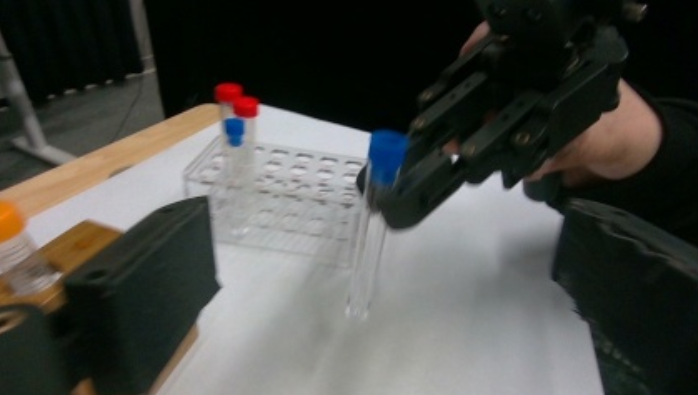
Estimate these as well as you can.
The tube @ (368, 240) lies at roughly 177 millimeters from the camera.
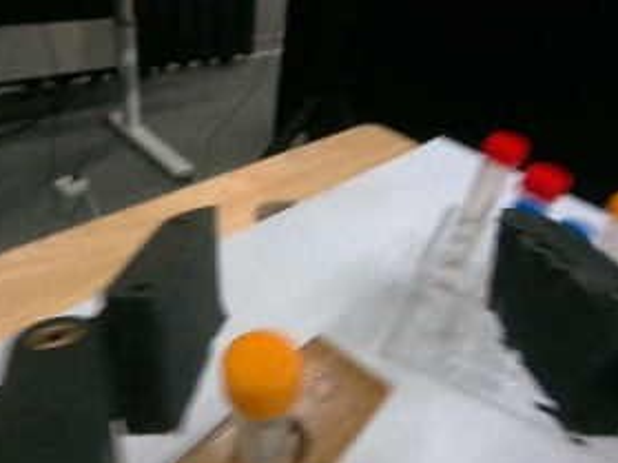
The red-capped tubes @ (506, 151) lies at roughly 258 millimeters from the camera.
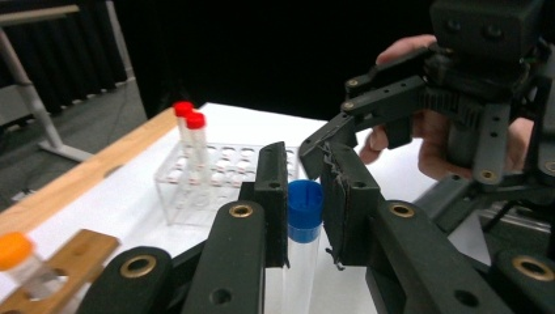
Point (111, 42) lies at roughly 2205 millimeters from the camera.
